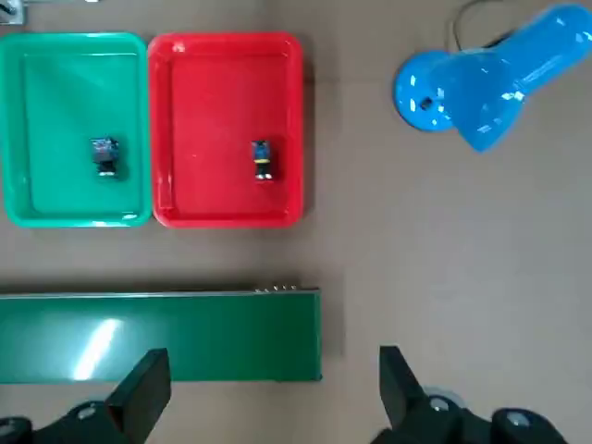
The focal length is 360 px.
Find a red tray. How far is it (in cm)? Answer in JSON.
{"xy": [227, 90], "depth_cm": 63.6}
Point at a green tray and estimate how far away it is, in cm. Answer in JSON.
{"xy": [75, 88], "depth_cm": 63.9}
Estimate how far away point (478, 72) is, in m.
0.337
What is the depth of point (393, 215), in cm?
65.2
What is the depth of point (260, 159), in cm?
60.8
